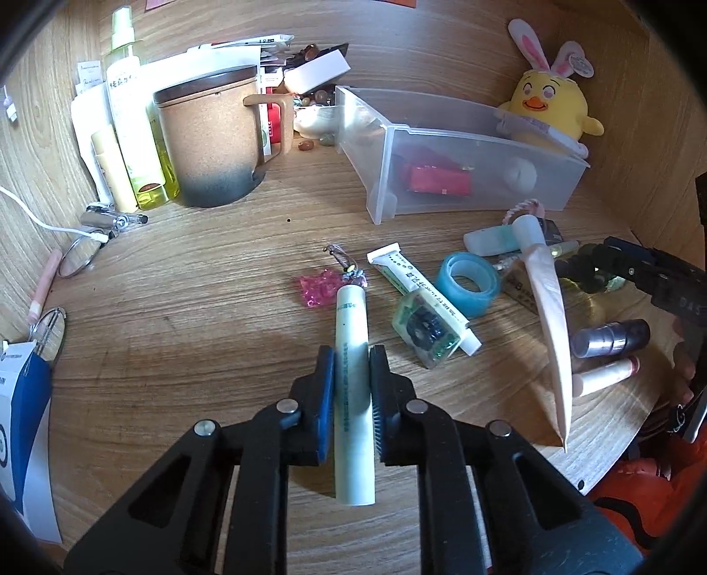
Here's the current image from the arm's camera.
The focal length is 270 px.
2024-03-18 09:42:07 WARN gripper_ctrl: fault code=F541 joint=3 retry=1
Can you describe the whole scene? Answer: A wood-grain desktop holds a scatter of tubes, a roll of tape and other small things, with a gripper reaching in from the bottom. Toward the back are a brown mug, some bottles, a clear plastic bin and a yellow plush toy with bunny ears. Part of another dark device and some red material can be seen at the right edge.
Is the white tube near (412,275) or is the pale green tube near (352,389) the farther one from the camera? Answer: white tube
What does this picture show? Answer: It shows a gripper's two dark jaws around a pale tube on a wooden surface cluttered with small items.
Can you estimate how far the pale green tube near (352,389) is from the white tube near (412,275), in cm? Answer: 7.6
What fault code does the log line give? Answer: F541
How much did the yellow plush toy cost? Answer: The photo can't tell me its price.
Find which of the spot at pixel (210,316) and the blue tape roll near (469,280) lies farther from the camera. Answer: blue tape roll near (469,280)
